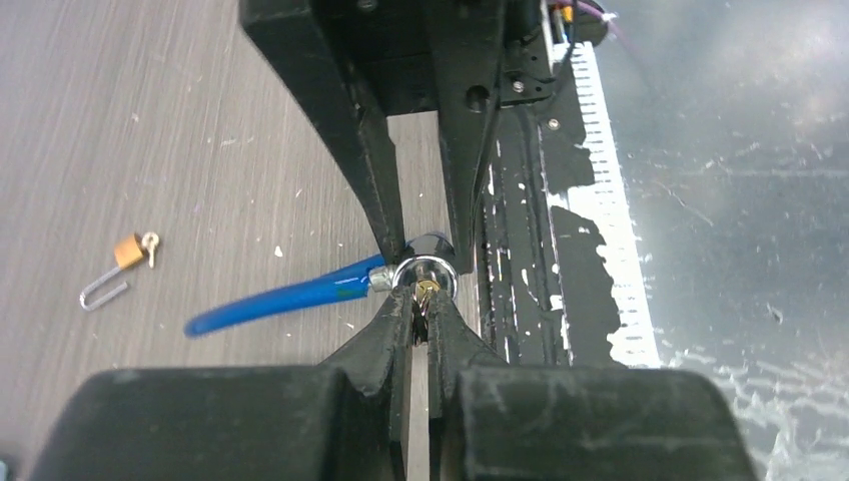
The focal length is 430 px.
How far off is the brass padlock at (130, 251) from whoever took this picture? 430 mm
